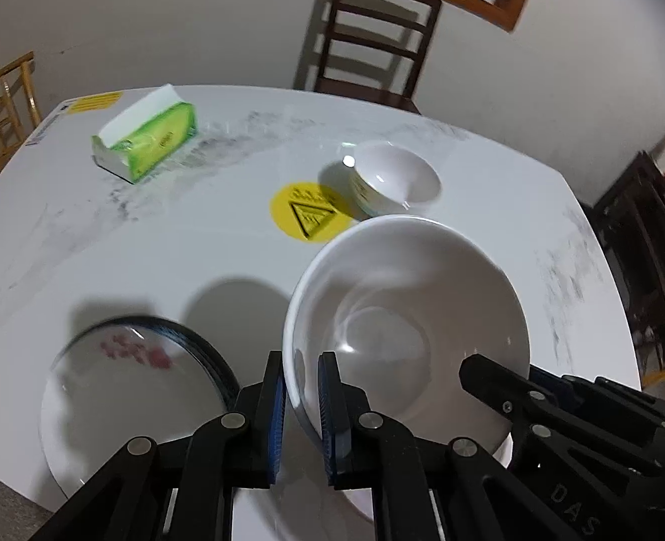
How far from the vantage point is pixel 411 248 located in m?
0.15

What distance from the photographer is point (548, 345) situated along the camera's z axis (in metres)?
0.35

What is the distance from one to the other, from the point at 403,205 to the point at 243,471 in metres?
0.30

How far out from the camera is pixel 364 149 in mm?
358

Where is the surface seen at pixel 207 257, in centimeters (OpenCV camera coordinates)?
(-13.1, -1.4, 30.5)

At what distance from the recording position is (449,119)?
1.18m

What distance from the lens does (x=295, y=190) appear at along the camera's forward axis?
0.38 m

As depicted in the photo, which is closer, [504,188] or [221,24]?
[504,188]

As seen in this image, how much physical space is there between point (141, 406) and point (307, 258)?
0.728 ft

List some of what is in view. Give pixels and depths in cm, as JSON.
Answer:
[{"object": "white marbled desk", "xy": [55, 242], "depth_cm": 26.7}, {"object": "dark-rimmed plate", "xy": [130, 393], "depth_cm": 20.5}, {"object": "large white bowl", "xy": [406, 323], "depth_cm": 17.0}]

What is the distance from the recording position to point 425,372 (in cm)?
16.6

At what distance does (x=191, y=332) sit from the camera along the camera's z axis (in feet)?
0.78

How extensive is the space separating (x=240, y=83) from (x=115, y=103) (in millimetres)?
662

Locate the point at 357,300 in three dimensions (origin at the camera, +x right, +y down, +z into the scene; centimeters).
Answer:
(1.3, 1.6, 16.2)

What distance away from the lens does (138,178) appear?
13.26 inches

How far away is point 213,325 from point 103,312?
12.1cm

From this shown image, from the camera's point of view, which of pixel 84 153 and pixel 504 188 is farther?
pixel 504 188

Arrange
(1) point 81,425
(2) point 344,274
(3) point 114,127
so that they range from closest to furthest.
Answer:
(2) point 344,274
(1) point 81,425
(3) point 114,127
